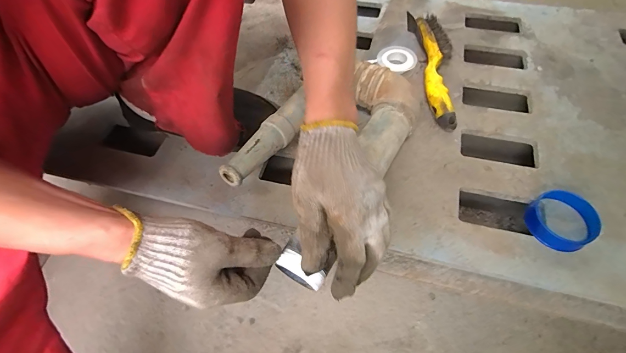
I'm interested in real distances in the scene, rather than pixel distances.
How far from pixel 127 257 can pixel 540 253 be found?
0.452 m

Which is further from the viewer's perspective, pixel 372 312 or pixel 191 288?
pixel 372 312

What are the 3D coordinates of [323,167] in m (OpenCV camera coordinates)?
(0.010, -0.008, 0.296)

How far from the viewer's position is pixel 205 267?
292mm

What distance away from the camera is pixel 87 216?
0.276 meters

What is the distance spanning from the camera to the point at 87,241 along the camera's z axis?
0.880ft

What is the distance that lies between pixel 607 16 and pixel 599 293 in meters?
0.578

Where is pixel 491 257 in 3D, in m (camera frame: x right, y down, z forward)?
(0.220, 0.100, 0.378)

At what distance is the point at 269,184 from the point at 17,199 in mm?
266

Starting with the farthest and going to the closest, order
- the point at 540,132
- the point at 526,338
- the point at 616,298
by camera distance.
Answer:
the point at 526,338 → the point at 540,132 → the point at 616,298

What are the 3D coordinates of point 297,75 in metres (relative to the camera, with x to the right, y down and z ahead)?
(-0.028, -0.185, 0.582)

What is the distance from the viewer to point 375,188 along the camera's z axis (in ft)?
1.010

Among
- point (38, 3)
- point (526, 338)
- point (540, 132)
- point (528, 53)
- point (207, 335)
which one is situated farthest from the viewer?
point (207, 335)

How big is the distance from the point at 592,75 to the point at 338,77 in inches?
20.11

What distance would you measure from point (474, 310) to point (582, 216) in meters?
0.412

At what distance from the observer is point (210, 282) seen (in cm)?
29.6

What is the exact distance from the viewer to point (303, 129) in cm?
31.9

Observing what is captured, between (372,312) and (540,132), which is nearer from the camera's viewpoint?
(540,132)

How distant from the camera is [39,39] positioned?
291 mm

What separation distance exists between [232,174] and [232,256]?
0.324 ft

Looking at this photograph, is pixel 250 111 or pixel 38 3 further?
pixel 250 111

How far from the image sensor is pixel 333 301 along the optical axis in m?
0.761

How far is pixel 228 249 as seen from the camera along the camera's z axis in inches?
12.04
